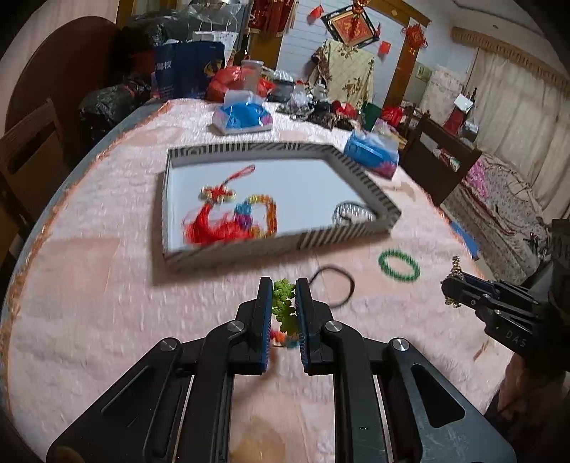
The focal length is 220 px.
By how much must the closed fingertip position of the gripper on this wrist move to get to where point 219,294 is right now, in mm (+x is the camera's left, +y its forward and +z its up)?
(64, 85, -27)

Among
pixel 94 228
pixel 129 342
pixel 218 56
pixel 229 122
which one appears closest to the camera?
pixel 129 342

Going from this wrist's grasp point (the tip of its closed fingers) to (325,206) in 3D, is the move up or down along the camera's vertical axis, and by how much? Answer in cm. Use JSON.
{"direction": "up", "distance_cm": 7.9}

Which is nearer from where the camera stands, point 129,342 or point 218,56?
point 129,342

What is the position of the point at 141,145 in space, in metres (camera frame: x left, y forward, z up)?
(0.322, 0.398, 0.203)

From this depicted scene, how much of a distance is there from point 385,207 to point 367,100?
3111 mm

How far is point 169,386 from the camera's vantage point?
0.162ft

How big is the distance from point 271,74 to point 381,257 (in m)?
0.927

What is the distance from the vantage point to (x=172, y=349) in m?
0.060

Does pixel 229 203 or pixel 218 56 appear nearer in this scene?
pixel 229 203

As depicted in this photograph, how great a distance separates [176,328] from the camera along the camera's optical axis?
179mm

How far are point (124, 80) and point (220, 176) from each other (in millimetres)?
1065

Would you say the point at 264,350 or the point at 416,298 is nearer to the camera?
the point at 264,350

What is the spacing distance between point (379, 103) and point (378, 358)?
365.6 cm

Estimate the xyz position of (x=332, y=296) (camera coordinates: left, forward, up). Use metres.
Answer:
(-0.057, 0.237, -0.070)

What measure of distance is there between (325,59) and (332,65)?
125mm

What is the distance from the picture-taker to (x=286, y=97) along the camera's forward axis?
763 millimetres

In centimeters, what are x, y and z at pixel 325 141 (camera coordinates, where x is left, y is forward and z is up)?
(-12.0, 56.7, 25.9)

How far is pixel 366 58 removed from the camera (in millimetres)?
2107

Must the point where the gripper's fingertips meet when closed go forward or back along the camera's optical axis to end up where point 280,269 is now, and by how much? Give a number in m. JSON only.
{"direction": "forward", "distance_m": 0.121}

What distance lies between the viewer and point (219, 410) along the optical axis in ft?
0.134

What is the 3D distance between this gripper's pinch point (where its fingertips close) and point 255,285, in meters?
0.106

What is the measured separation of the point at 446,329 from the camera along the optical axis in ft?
0.737

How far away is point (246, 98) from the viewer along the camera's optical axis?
0.476 m

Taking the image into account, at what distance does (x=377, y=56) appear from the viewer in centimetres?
213.2

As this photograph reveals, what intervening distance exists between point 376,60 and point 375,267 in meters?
3.384

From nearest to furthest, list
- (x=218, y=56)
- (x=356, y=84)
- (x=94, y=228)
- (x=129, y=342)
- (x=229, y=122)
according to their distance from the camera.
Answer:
(x=129, y=342), (x=94, y=228), (x=229, y=122), (x=218, y=56), (x=356, y=84)
